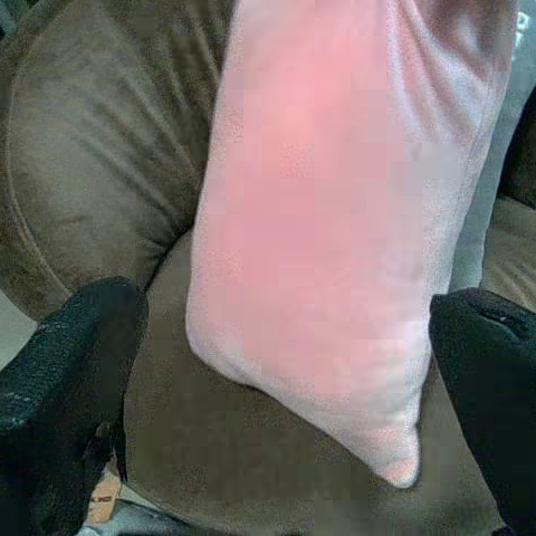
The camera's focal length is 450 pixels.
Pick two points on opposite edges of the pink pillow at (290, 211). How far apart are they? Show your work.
Physical size ≈ 21.7 cm
Opposite edges: (201, 194), (455, 243)
Size in the image = √((455 − 201)² + (243 − 194)²) = 259 px
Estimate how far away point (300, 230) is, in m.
0.354
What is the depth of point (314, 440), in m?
0.449
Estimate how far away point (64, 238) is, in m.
0.526
